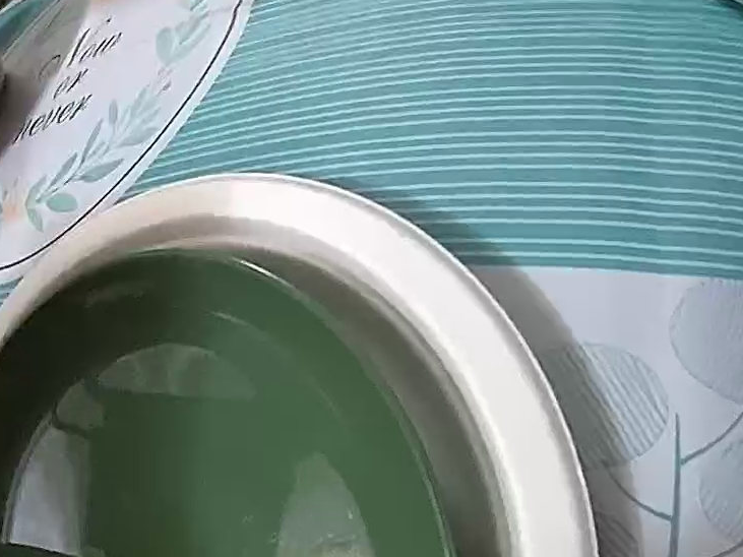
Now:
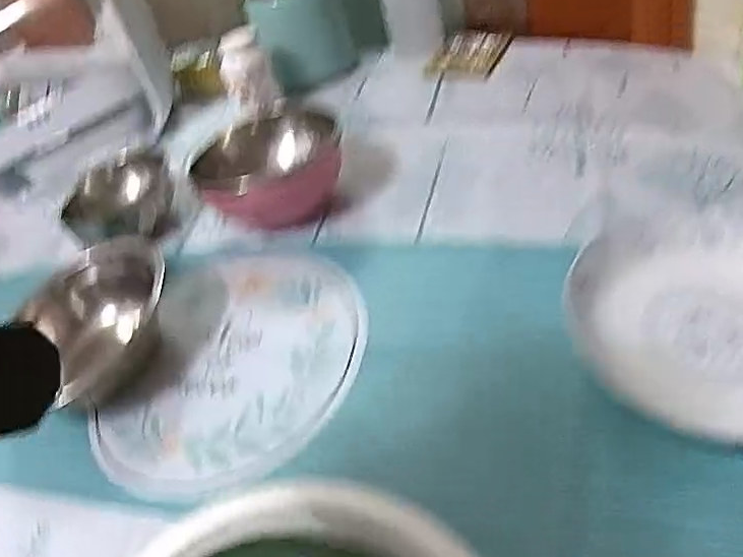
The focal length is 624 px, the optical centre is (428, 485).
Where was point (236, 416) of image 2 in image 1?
[84, 139]
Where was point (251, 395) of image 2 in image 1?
[104, 107]
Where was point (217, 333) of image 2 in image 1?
[68, 53]
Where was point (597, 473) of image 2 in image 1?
[668, 95]
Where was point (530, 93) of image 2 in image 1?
out of view
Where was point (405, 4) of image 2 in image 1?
out of view
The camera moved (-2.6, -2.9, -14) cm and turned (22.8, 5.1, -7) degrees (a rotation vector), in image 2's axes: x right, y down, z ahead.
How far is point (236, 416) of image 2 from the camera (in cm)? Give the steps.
Same point in image 1: (84, 139)
Lens distortion: too large to triangulate
Depth by eye ≈ 36.2 cm
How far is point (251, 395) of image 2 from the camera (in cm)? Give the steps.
Same point in image 1: (104, 107)
Lens distortion: too large to triangulate
Depth by eye ≈ 36.6 cm
